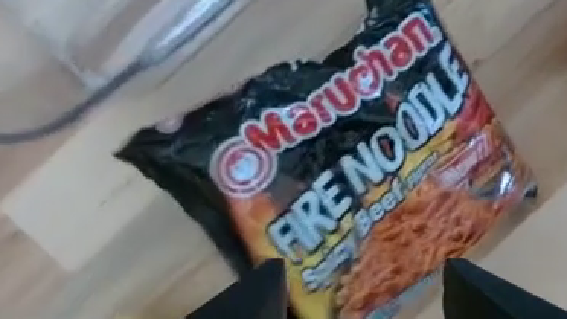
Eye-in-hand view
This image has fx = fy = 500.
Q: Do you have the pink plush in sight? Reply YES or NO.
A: NO
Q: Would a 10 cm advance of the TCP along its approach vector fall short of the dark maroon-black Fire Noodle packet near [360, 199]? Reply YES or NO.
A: NO
